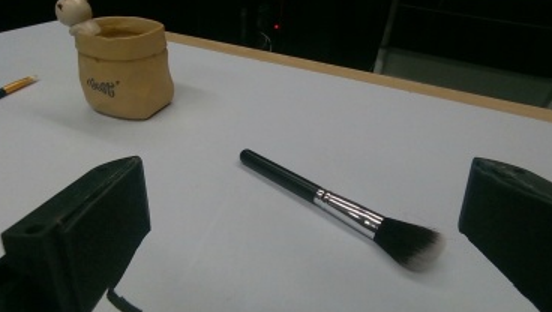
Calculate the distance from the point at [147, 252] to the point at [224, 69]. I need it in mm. Roughly 294 mm.
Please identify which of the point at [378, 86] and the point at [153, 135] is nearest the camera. The point at [153, 135].
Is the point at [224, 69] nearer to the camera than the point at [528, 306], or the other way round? The point at [528, 306].
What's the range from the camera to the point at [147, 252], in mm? Roughly 187 mm.
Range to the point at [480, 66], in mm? Roughly 1425 mm.
